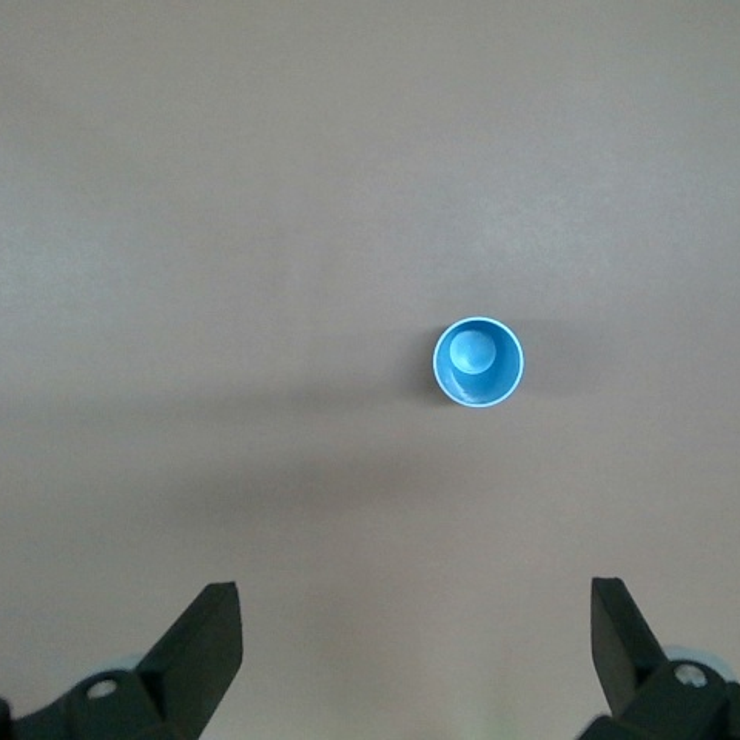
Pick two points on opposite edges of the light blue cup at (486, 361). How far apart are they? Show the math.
Physical size ≈ 9.1 cm
Edges: (433, 361), (523, 361)
Apparent size = 523 - 433 = 90 px
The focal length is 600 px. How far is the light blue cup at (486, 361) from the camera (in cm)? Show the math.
Depth = focal length · physical size / apparent size = 600 · 9.1 / 90 = 60.7 cm
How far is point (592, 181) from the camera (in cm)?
59.8
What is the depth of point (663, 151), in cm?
59.5
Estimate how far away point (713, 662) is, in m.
0.665
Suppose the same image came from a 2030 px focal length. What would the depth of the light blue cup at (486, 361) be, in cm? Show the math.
Depth = focal length · physical size / apparent size = 2030 · 9.1 / 90 = 205.3 cm
